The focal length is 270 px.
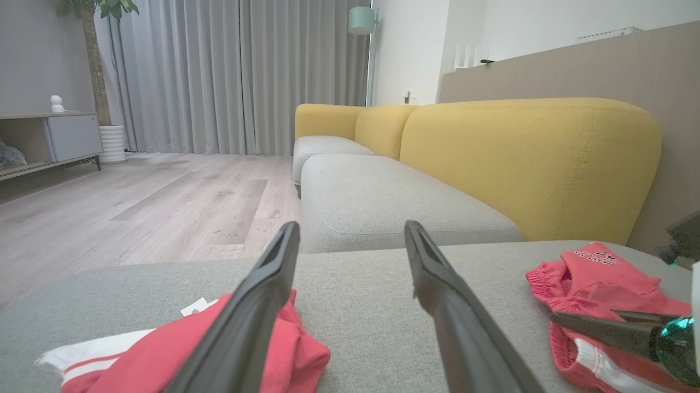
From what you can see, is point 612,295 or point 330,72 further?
point 330,72

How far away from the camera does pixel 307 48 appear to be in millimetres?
3177

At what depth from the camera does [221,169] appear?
2.516 metres

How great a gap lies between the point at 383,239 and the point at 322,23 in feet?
11.211

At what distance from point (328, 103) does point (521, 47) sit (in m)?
2.395

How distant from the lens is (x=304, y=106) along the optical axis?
8.902ft

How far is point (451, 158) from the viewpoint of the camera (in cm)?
111.4

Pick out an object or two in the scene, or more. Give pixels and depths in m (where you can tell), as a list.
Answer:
- shorts [596,279]
- jersey [305,355]: 0.194 m

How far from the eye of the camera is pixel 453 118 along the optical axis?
113.1 centimetres

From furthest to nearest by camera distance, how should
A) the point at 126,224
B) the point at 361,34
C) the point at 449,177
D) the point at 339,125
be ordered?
the point at 361,34, the point at 339,125, the point at 126,224, the point at 449,177

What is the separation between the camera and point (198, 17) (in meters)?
2.843

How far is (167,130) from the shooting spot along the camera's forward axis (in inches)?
123.33

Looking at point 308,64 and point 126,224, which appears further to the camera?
point 308,64

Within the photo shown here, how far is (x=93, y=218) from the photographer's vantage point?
133.9cm

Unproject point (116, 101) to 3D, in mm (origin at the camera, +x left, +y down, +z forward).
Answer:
(2618, -1206, 2885)

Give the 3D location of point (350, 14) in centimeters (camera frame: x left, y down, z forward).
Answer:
(-0.6, -204.8, 275.6)

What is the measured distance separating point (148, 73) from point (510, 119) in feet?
12.048

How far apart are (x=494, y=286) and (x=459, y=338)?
333mm
